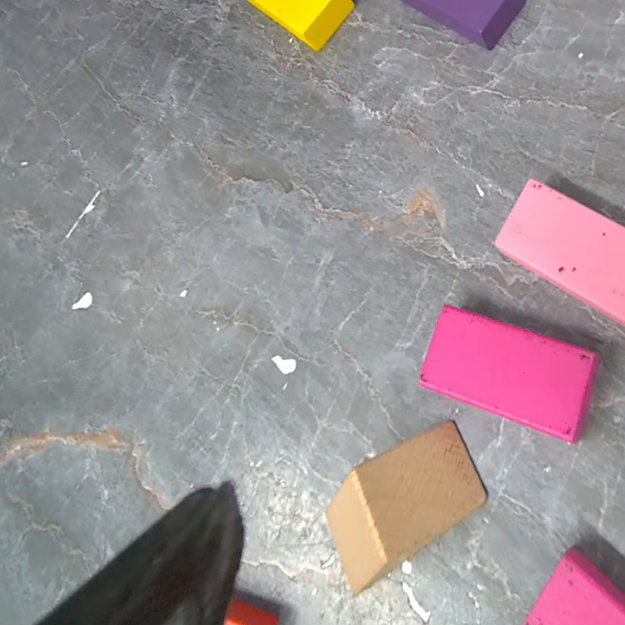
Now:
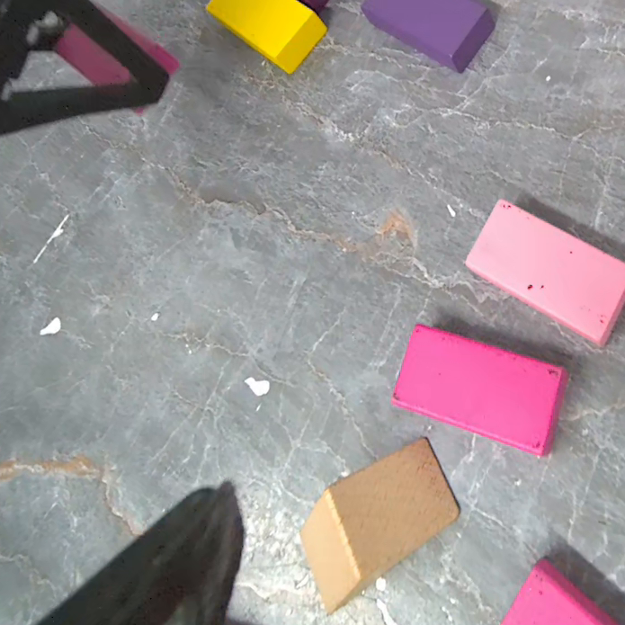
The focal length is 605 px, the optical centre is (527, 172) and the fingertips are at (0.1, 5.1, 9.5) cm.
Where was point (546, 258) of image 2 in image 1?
[578, 240]
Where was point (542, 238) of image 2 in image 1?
[574, 220]
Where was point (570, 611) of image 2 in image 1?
[601, 603]
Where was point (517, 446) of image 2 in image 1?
[547, 432]
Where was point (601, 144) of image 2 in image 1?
out of view
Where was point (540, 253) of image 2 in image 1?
[571, 234]
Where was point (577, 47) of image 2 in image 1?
[611, 23]
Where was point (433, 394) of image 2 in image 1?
[461, 377]
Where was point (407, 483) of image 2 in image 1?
[434, 466]
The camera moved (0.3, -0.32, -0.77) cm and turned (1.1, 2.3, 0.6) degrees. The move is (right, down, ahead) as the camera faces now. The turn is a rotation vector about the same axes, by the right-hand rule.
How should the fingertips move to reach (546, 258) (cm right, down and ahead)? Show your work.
Same point in image 1: (578, 240)
Lens distortion: small
With the camera's turn undone = (578, 240) rotated by (-1.1, -2.3, -0.6) degrees = (554, 251)
Parallax in x = 554 - 546 = 8 px, too small to triangulate
Depth ≈ 23.2 cm
Right of the camera ≈ 0.7 cm
Down from the camera ≈ 3.1 cm
From the fingertips = (right, down, depth) - fingertips = (0.7, 3.1, 23.2) - (0.1, 5.1, 9.5) = (0.6, -2.0, 13.7) cm
Between the fingers? no
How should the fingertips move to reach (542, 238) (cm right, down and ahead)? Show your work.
Same point in image 1: (574, 220)
Lens distortion: small
With the camera's turn undone = (574, 220) rotated by (-1.1, -2.3, -0.6) degrees = (550, 231)
Parallax in x = 550 - 542 = 8 px, too small to triangulate
Depth ≈ 23.5 cm
Right of the camera ≈ 0.6 cm
Down from the camera ≈ 2.4 cm
From the fingertips = (right, down, depth) - fingertips = (0.6, 2.4, 23.5) - (0.1, 5.1, 9.5) = (0.5, -2.7, 14.0) cm
Between the fingers? no
